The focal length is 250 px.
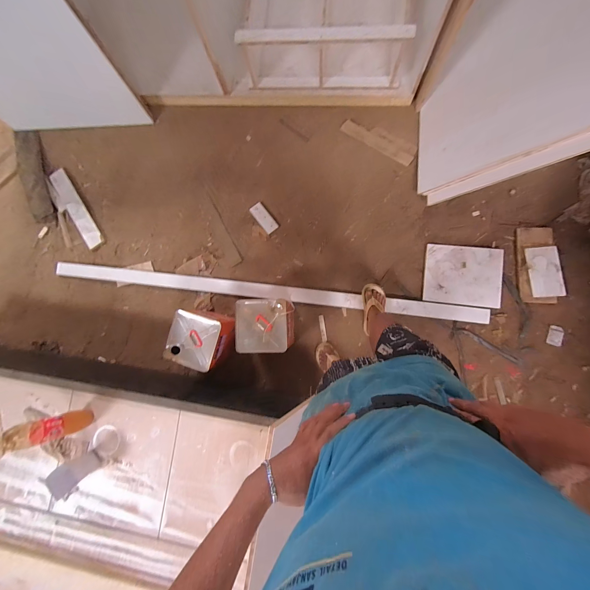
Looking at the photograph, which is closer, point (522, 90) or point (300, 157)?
point (522, 90)

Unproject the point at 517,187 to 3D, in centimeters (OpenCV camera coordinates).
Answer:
(115.7, -55.8, 132.4)

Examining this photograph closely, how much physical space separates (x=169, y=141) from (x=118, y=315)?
3.641ft

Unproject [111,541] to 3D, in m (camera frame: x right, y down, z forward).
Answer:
(-0.745, 1.002, 1.037)

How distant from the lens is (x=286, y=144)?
4.802 feet

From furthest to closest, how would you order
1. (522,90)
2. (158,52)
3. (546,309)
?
(158,52)
(546,309)
(522,90)

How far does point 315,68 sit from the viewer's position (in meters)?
1.366

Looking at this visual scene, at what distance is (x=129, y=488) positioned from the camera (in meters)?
1.045

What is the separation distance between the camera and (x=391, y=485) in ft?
0.816

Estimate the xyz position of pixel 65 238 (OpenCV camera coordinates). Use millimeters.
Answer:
(-1397, -341, 1553)

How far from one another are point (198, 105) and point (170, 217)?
2.300ft

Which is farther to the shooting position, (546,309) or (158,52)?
(158,52)

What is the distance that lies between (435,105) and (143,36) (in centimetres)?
150.9

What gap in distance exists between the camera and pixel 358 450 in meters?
0.307

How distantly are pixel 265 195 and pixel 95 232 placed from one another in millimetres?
1057

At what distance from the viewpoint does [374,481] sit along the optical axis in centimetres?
25.9

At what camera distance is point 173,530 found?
1.000 metres

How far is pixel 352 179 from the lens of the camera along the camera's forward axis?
139.0 centimetres

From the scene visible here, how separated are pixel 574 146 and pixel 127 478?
213.5cm

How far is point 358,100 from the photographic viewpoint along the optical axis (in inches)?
55.57

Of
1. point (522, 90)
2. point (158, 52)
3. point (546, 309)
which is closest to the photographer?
point (522, 90)

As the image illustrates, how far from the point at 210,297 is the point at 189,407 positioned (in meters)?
0.587

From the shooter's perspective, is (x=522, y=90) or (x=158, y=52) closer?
(x=522, y=90)
